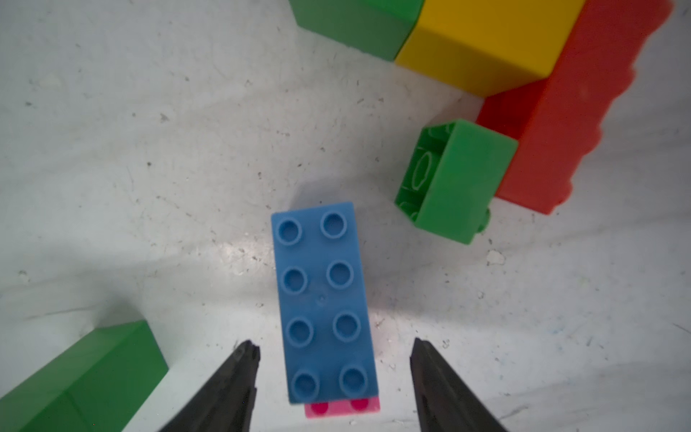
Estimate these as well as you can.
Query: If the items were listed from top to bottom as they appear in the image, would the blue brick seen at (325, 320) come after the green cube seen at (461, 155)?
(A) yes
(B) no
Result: A
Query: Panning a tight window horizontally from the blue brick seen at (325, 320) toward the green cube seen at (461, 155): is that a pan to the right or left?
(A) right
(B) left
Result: A
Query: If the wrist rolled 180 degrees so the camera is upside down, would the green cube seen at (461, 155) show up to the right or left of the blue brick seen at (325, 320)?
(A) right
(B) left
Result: B
